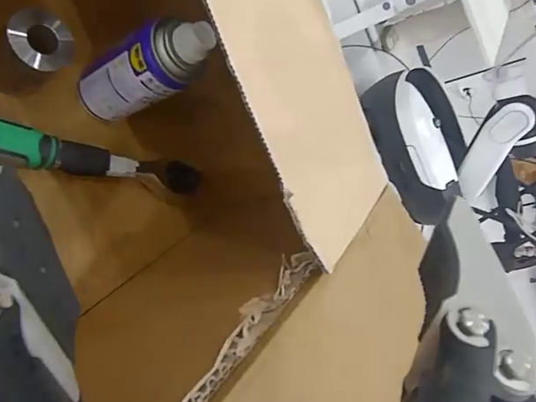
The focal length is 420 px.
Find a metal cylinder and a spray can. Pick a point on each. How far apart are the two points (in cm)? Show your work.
Metal cylinder: at (40, 36), depth ≈ 24.3 cm
Spray can: at (143, 65), depth ≈ 24.7 cm
Gap in the image plane ≈ 6.2 cm
Depth gap = 24.7 - 24.3 = 0.4 cm
Total distance = √(gap in the image plane² + depth gap²) = √(6.2² + 0.4²) = 6.2 cm
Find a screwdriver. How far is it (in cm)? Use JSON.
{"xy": [2, 144], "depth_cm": 24.1}
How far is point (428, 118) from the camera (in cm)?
178.2
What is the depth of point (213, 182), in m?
0.354
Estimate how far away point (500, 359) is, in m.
0.080
